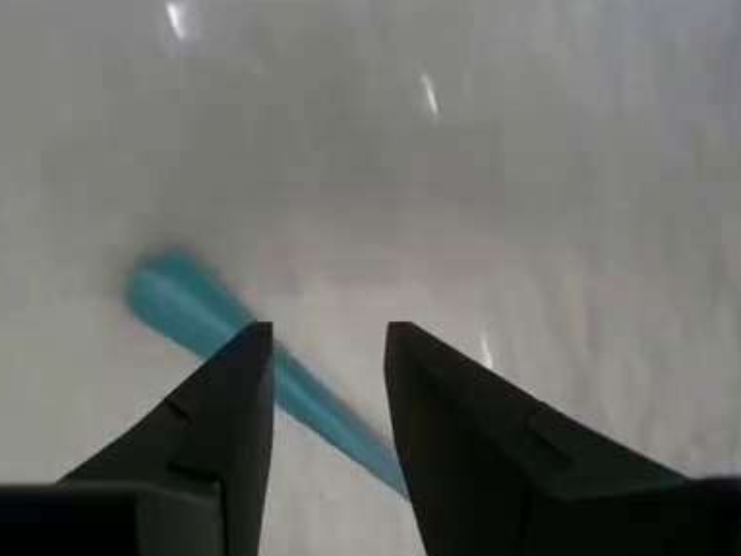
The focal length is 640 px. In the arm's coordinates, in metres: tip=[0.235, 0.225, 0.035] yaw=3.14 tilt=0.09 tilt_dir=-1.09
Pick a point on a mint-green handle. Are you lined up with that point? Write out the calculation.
Mint-green handle: at (178, 299)
Where the gripper would land: (340, 279)
Error right in the image ≈ -0.038 m
Error up in the image ≈ -0.004 m
Image right, in the arm's axes = (cos(yaw), sin(yaw)) = (cos(3.14), sin(3.14)) = (-1.000, 0.002)
Image up, in the arm's axes = (-sin(yaw), cos(yaw)) = (-0.002, -1.000)
Move = error right × image right + error up × image up = -0.038 × (-1.000, 0.002) + (-0.004) × (-0.002, -1.000) = (0.038, 0.004) m
Goal = tip + move = (0.235, 0.225) + (0.038, 0.004) = (0.273, 0.229) m
Distance to move = √(0.038² + 0.004²) = 0.038 m
Lined up (within 0.02 m)? 0.038 ≥ 0.02, so no
